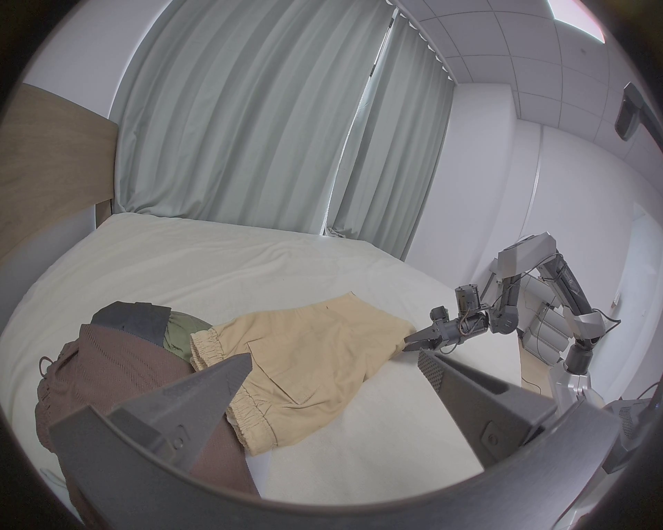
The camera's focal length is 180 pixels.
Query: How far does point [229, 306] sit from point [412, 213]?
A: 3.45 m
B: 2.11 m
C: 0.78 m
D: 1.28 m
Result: B: 2.11 m
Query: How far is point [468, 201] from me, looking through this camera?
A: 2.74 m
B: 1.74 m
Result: B: 1.74 m
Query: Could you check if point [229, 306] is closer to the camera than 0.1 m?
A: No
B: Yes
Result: A: No
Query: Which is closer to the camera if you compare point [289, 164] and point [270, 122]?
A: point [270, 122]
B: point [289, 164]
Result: A: point [270, 122]
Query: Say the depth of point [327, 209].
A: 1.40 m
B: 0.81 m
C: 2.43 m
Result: A: 1.40 m
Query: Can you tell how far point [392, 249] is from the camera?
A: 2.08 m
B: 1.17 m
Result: A: 2.08 m
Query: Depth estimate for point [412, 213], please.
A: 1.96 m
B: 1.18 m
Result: A: 1.96 m
